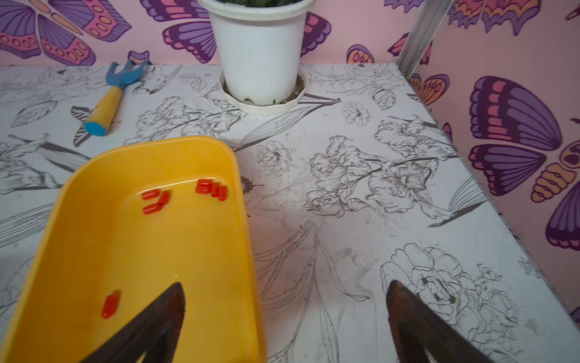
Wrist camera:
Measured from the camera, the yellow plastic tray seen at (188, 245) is 231 millimeters away.
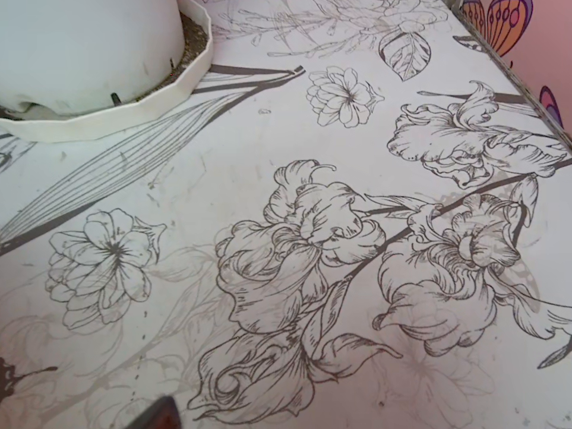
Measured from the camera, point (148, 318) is 216 millimeters away.
